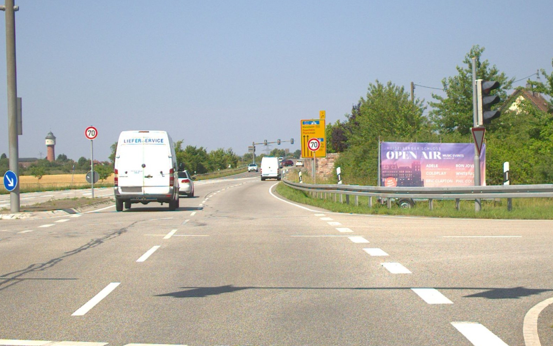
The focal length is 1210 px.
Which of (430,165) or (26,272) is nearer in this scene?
(26,272)

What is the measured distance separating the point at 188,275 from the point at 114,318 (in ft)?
13.0

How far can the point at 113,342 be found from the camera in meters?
9.86

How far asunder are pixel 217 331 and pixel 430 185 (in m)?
28.3

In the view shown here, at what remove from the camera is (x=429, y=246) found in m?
19.8

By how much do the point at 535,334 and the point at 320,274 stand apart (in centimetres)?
546

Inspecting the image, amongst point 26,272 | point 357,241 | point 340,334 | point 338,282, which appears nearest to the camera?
point 340,334

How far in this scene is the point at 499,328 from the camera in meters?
10.4

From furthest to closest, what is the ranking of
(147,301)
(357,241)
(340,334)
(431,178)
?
(431,178) > (357,241) > (147,301) > (340,334)

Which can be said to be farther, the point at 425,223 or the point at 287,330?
the point at 425,223

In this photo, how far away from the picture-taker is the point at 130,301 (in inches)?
499

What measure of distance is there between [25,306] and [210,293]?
211 centimetres

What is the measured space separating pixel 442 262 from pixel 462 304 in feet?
15.9

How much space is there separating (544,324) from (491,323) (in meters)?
0.48

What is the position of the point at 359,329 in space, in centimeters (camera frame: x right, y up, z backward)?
(72, -134, -1041)

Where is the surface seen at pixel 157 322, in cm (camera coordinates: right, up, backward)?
(-108, -135, -1097)

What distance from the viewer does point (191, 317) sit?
37.2 feet

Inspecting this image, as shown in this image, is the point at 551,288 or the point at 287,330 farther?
the point at 551,288

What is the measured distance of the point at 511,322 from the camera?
35.0ft

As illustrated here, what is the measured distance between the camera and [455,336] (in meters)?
10.1

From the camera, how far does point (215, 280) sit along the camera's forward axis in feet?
48.6

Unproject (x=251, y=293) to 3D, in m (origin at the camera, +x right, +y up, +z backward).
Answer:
(-0.28, -1.32, -13.32)

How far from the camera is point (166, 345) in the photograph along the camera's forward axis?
9.70 meters
